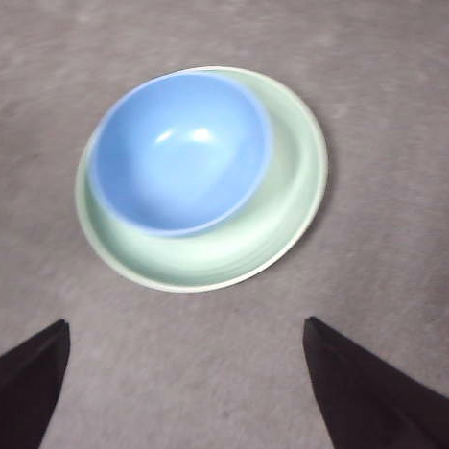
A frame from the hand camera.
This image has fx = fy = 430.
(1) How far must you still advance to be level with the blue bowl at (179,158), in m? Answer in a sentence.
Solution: Only counting the approach direction, the blue bowl at (179,158) is forward of the fingertip plane by 0.278 m.
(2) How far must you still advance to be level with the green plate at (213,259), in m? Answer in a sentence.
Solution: Only counting the approach direction, the green plate at (213,259) is forward of the fingertip plane by 0.206 m.
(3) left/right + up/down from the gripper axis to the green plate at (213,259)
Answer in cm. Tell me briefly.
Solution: Move the gripper 2.1 cm right and 7.4 cm down.
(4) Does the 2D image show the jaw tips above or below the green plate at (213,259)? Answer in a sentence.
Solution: The jaw tips appear below the green plate at (213,259) in the 2D image.
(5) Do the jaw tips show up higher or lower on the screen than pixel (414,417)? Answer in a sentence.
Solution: The jaw tips are higher in the photo.
